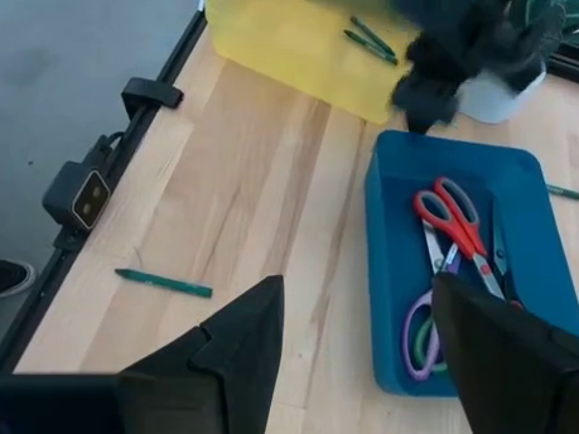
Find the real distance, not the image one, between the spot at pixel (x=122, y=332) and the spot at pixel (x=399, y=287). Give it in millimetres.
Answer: 251 millimetres
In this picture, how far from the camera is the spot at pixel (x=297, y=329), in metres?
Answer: 0.367 metres
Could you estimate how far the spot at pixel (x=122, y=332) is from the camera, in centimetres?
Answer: 34.8 centimetres
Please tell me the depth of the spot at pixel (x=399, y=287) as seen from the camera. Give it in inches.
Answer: 15.5 inches
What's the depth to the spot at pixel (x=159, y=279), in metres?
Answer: 0.370 metres
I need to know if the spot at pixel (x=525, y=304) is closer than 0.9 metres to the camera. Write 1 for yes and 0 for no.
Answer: 1
